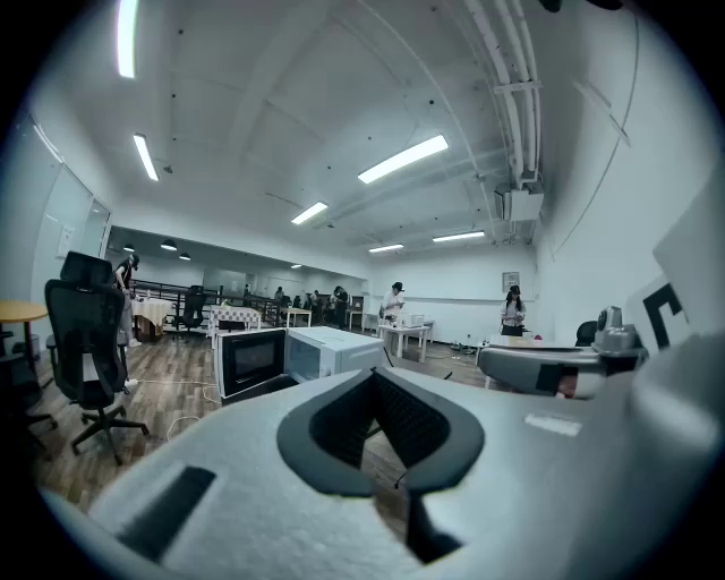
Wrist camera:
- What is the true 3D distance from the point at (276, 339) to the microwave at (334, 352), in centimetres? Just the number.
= 40.2
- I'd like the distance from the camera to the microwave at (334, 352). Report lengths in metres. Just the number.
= 0.541
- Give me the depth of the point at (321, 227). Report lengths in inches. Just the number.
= 192.9
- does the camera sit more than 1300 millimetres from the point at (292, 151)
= Yes.
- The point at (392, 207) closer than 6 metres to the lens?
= Yes.
